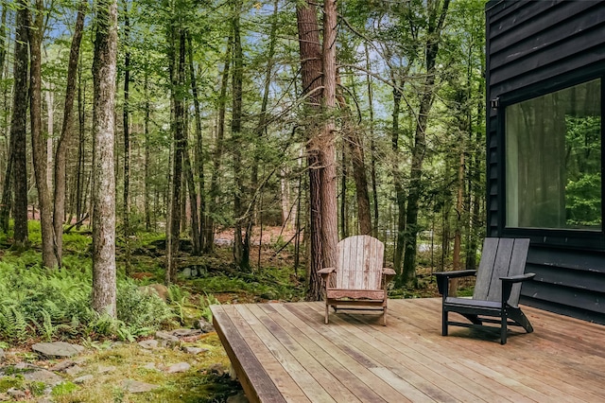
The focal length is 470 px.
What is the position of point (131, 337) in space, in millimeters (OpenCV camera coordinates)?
(-2016, 1603, 5590)

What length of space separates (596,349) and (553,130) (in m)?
2.39

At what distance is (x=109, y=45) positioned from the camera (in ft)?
19.6

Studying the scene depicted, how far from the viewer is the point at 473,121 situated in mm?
11711

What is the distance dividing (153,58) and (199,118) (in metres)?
1.64

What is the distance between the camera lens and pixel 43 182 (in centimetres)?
891

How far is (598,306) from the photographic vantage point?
411 cm

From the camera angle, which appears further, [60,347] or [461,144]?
[461,144]

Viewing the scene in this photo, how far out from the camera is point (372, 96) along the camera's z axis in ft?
49.4

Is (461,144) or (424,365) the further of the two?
(461,144)

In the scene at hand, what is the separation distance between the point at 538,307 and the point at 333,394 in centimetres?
337

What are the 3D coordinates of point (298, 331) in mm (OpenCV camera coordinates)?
(-35, 1071, 3898)

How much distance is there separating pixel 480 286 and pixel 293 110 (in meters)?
3.24

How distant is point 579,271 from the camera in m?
4.37

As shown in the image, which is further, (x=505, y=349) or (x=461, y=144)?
(x=461, y=144)

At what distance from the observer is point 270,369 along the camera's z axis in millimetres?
2820

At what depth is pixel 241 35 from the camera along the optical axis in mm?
11406

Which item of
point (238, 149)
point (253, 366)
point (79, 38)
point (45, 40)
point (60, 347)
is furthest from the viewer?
point (45, 40)

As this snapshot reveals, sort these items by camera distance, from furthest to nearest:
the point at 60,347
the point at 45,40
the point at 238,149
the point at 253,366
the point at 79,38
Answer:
the point at 45,40
the point at 79,38
the point at 238,149
the point at 60,347
the point at 253,366

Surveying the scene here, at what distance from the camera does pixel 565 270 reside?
452 centimetres

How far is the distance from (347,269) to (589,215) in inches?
90.4

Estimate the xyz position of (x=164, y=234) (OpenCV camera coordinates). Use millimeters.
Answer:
(-4631, 1091, 15820)

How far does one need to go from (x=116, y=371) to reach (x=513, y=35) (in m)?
5.45
